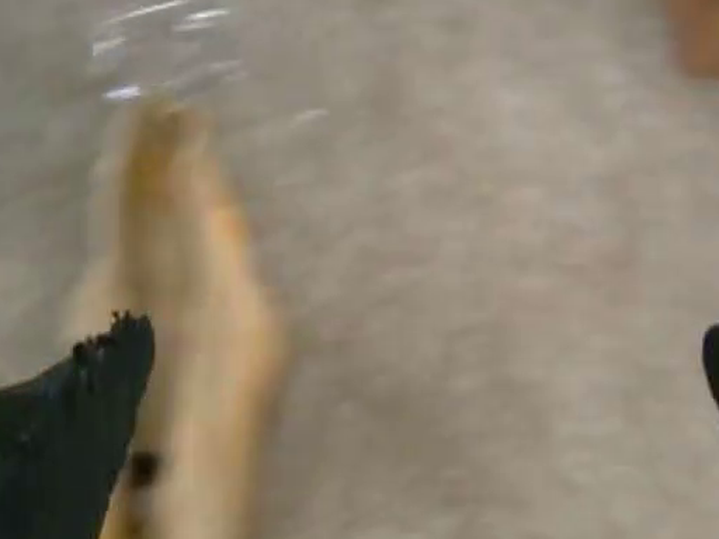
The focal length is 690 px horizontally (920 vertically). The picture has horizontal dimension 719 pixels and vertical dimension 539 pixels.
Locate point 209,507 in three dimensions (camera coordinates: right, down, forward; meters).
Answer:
(-0.052, 0.063, 0.238)

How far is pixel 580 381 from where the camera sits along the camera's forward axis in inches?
14.98

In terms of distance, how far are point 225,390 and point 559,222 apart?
24.2cm

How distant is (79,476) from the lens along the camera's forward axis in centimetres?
9.6

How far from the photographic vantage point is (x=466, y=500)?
1.077 ft

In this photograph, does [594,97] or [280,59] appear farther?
[594,97]

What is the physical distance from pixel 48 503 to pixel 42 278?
23.0cm

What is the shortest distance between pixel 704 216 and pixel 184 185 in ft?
1.188

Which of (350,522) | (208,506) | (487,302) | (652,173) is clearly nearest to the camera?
(208,506)

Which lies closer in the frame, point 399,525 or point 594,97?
point 399,525

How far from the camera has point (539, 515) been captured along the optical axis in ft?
1.115

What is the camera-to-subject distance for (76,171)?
12.60 inches

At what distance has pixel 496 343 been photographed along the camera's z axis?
14.52 inches

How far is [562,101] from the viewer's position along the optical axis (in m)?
0.460

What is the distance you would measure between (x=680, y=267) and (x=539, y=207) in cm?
10.8

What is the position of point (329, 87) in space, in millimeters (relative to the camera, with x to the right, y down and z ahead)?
(-16, -75, 391)

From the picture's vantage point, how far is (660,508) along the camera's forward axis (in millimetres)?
368

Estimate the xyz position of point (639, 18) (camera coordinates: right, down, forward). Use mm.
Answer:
(213, -142, 527)

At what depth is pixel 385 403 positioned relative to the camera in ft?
1.088

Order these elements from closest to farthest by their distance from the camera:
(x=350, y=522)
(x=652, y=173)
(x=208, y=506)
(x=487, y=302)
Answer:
(x=208, y=506) < (x=350, y=522) < (x=487, y=302) < (x=652, y=173)

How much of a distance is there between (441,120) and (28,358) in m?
0.244

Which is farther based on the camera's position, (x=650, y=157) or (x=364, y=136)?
(x=650, y=157)

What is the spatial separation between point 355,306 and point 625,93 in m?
0.261
